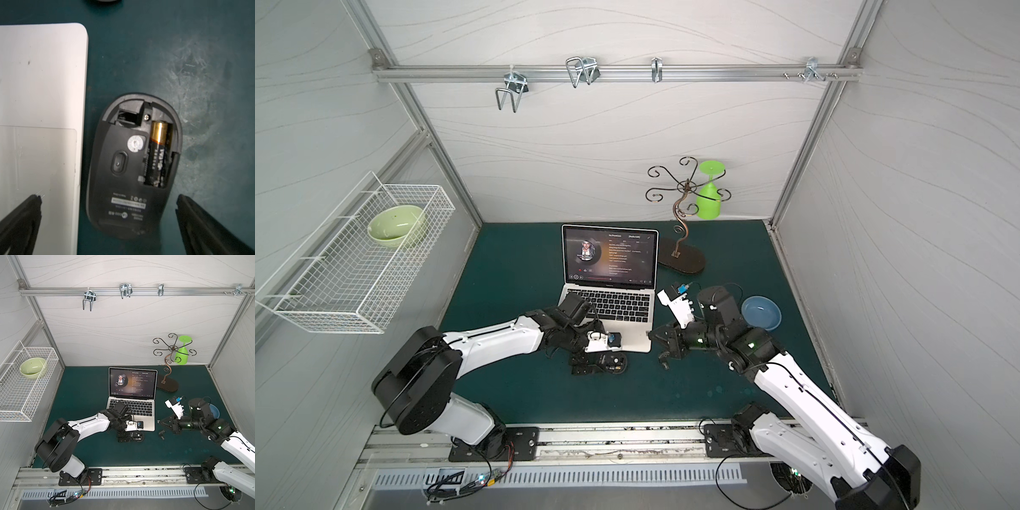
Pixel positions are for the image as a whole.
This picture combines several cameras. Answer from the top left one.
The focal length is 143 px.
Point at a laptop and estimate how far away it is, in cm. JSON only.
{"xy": [31, 88], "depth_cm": 12.4}
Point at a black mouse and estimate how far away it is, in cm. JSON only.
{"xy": [135, 165], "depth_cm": 9.2}
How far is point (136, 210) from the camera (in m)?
0.094
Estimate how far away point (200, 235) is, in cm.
7.3
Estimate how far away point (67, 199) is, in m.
0.116
